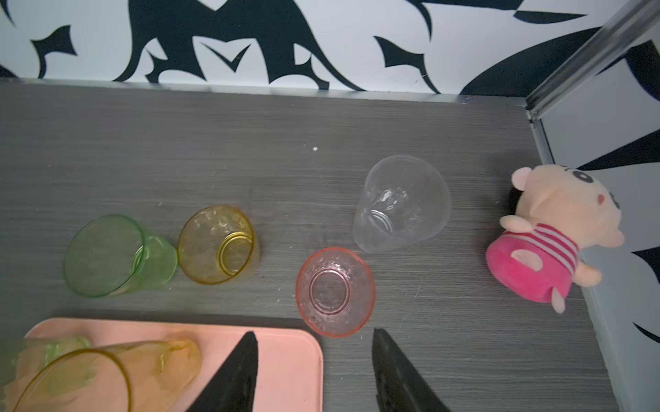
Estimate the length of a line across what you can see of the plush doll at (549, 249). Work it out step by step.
Physical span: about 17.0 cm
Opposite edges: (528, 299), (584, 172)
Apparent span = sqrt((584 - 528)^2 + (299 - 172)^2) = 139 px
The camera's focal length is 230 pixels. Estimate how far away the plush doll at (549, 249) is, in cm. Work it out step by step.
Distance from the camera = focal length * physical span / apparent span = 230 * 17.0 / 139 = 28.1 cm
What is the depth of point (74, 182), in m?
0.37
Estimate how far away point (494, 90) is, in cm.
45.8
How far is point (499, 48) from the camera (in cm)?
38.5
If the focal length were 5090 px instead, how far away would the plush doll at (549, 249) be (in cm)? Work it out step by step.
Distance from the camera = focal length * physical span / apparent span = 5090 * 17.0 / 139 = 622.5 cm
